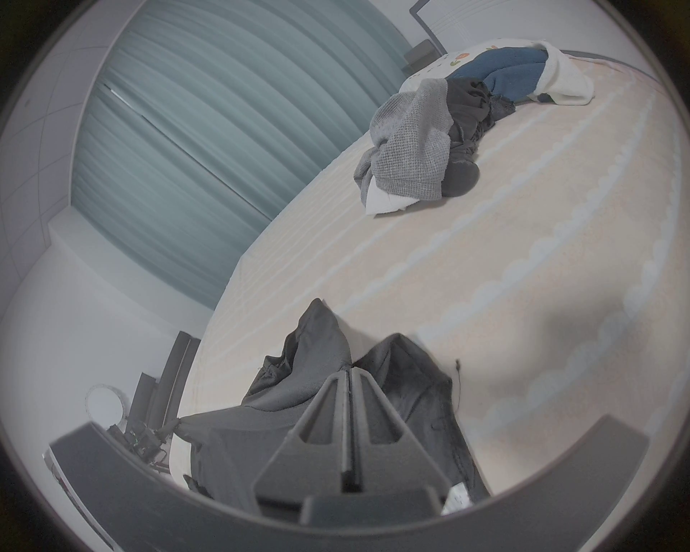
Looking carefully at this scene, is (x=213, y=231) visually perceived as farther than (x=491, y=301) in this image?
Yes

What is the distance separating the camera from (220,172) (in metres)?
1.166

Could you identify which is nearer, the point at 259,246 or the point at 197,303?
the point at 259,246

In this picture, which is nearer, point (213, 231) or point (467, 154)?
point (467, 154)

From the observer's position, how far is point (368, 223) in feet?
0.963

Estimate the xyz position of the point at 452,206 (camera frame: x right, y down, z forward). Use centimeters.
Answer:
(12.5, -8.1, 19.0)

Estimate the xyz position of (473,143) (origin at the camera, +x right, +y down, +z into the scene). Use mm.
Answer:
(191, -197, 204)

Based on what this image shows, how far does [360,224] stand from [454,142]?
0.186 m

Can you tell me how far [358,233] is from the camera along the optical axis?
0.970 feet

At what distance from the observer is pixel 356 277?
0.241 meters

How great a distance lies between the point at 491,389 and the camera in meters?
0.087

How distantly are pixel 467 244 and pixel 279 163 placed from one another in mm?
1441

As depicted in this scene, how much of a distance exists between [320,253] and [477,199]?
0.267 m

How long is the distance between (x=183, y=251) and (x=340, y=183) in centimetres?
196.7

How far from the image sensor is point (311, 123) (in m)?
1.046

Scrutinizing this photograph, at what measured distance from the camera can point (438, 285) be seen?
0.508ft

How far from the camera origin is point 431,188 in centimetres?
18.2

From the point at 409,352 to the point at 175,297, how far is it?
2860 mm

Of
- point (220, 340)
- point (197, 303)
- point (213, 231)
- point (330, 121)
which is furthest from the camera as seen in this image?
point (197, 303)

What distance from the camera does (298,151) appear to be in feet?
3.810

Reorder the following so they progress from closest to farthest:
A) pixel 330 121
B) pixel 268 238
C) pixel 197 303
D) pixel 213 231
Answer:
1. pixel 268 238
2. pixel 330 121
3. pixel 213 231
4. pixel 197 303

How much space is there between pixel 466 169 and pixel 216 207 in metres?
1.763

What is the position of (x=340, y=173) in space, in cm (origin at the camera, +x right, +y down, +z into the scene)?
(-1.3, -37.7, 62.8)
